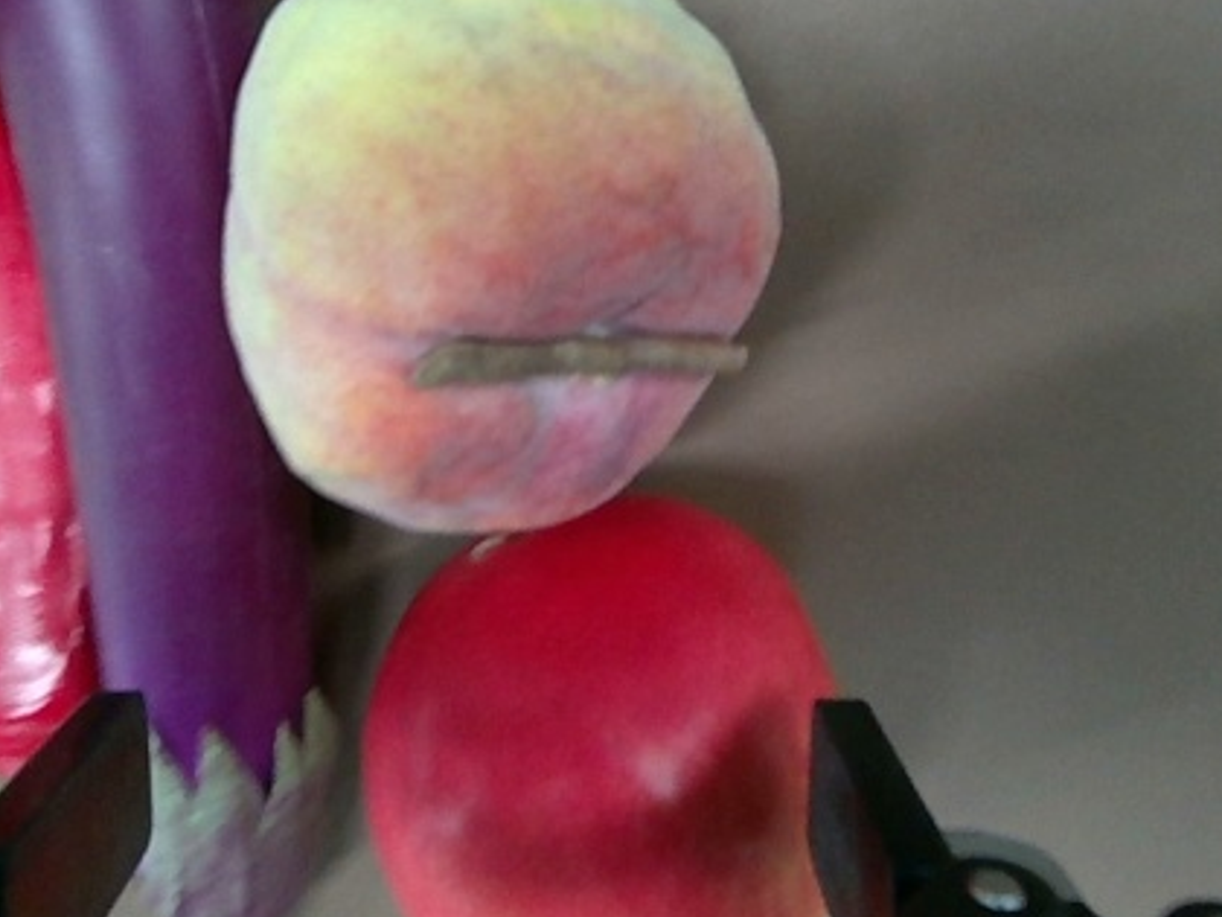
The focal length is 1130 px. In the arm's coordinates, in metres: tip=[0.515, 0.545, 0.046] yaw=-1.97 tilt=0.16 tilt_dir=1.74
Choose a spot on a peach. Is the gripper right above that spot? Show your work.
Peach: at (498, 225)
Where the gripper would land: (489, 726)
Gap right in the picture ≈ 0.008 m
Gap up in the picture ≈ 0.076 m
Picture right, in the arm's axes = (cos(yaw), sin(yaw)) = (cos(-1.97), sin(-1.97)) = (-0.389, -0.921)
Picture up, in the arm's axes = (-sin(yaw), cos(yaw)) = (0.921, -0.389)
Move = gap right × picture right + gap up × picture up = 0.008 × (-0.389, -0.921) + 0.076 × (0.921, -0.389) = (0.067, -0.037) m
New position = tip + move = (0.515, 0.545) + (0.067, -0.037) = (0.582, 0.508) m
Distance to move = √(0.067² + (-0.037)²) = 0.077 m
Lined up (within 0.02 m)? 0.077 ≥ 0.02, so no
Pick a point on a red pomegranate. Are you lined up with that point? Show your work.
Red pomegranate: at (600, 764)
Where the gripper would land: (489, 726)
Gap right in the picture ≈ 0.017 m
Gap up in the picture ≈ 0.005 m, after correcting for the viewing angle (in raw pixels, the point is below the landing spot)
Picture right, in the arm's axes = (cos(yaw), sin(yaw)) = (cos(-1.97), sin(-1.97)) = (-0.389, -0.921)
Picture up, in the arm's axes = (-sin(yaw), cos(yaw)) = (0.921, -0.389)
Move = gap right × picture right + gap up × picture up = 0.017 × (-0.389, -0.921) + 0.005 × (0.921, -0.389) = (-0.002, -0.018) m
New position = tip + move = (0.515, 0.545) + (-0.002, -0.018) = (0.513, 0.527) m
Distance to move = √((-0.002)² + (-0.018)²) = 0.018 m
Lined up (within 0.02 m)? 0.018 < 0.02, so yes
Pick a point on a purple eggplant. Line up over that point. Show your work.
Purple eggplant: at (123, 254)
Where the gripper would land: (489, 726)
Gap right in the picture ≈ -0.054 m
Gap up in the picture ≈ 0.067 m
Picture right, in the arm's axes = (cos(yaw), sin(yaw)) = (cos(-1.97), sin(-1.97)) = (-0.389, -0.921)
Picture up, in the arm's axes = (-sin(yaw), cos(yaw)) = (0.921, -0.389)
Move = gap right × picture right + gap up × picture up = -0.054 × (-0.389, -0.921) + 0.067 × (0.921, -0.389) = (0.083, 0.024) m
New position = tip + move = (0.515, 0.545) + (0.083, 0.024) = (0.598, 0.569) m
Distance to move = √(0.083² + 0.024²) = 0.086 m
Lined up before the move (within 0.02 m)? 0.086 ≥ 0.02, so no
